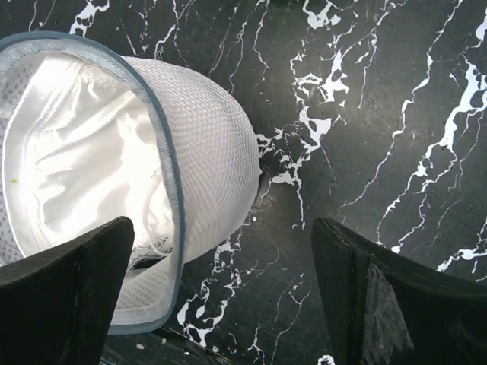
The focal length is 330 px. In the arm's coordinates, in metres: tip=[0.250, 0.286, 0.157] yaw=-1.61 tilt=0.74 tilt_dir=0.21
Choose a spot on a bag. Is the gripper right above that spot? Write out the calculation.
Bag: at (213, 153)
Spot straight below the gripper: (253, 188)
Gap right in the picture ≈ -0.014 m
Gap up in the picture ≈ 0.029 m
Picture right, in the arm's axes = (cos(yaw), sin(yaw)) = (cos(-1.61), sin(-1.61)) = (-0.039, -0.999)
Picture up, in the arm's axes = (-sin(yaw), cos(yaw)) = (0.999, -0.039)
Move = gap right · picture right + gap up · picture up = -0.014 · (-0.039, -0.999) + 0.029 · (0.999, -0.039) = (0.030, 0.013) m
Goal = tip + move = (0.250, 0.286) + (0.030, 0.013) = (0.280, 0.299) m
Length of the move = √(0.030² + 0.013²) = 0.033 m
Lined up (within 0.02 m)? 0.033 ≥ 0.02, so no
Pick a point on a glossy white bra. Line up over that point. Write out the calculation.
Glossy white bra: at (81, 163)
Spot straight below the gripper: (253, 188)
Gap right in the picture ≈ -0.097 m
Gap up in the picture ≈ 0.021 m
Picture right, in the arm's axes = (cos(yaw), sin(yaw)) = (cos(-1.61), sin(-1.61)) = (-0.039, -0.999)
Picture up, in the arm's axes = (-sin(yaw), cos(yaw)) = (0.999, -0.039)
Move = gap right · picture right + gap up · picture up = -0.097 · (-0.039, -0.999) + 0.021 · (0.999, -0.039) = (0.025, 0.096) m
Goal = tip + move = (0.250, 0.286) + (0.025, 0.096) = (0.275, 0.382) m
Length of the move = √(0.025² + 0.096²) = 0.099 m
Lined up before moving (within 0.02 m)? 0.099 ≥ 0.02, so no
